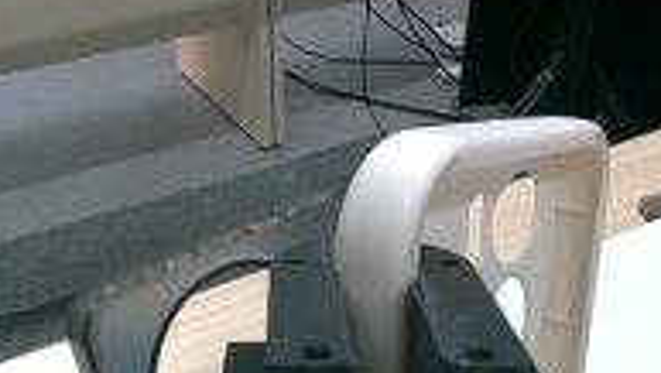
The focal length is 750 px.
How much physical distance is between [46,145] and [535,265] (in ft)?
6.164

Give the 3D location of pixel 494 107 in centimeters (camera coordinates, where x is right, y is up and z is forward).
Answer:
(35.9, 17.0, 167.3)

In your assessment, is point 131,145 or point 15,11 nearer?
point 15,11

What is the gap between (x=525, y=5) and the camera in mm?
1527

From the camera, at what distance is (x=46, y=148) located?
186.4 cm

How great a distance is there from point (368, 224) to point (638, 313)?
1.067ft

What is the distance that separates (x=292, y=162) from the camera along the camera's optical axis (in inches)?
71.33

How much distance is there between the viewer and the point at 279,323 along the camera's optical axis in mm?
86

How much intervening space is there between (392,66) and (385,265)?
218.3 centimetres

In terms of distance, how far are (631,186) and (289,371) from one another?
49.3 cm

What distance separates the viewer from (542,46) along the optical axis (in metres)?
1.561

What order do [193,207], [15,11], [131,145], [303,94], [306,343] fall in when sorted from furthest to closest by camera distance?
[303,94] → [131,145] → [193,207] → [15,11] → [306,343]

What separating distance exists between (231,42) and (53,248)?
26.19 inches

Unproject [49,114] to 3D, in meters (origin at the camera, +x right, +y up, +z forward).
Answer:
(-0.764, 0.193, 2.014)

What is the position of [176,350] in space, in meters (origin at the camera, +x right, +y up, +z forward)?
(-0.081, -0.087, 0.383)

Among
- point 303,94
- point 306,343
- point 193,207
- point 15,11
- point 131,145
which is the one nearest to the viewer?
point 306,343

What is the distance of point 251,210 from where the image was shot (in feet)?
5.383

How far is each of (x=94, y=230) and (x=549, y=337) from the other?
151.3 cm

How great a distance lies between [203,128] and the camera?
1954 mm

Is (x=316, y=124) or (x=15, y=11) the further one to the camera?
(x=316, y=124)

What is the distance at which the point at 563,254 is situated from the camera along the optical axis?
164mm

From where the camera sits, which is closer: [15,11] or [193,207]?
[15,11]

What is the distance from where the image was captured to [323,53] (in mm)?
2314
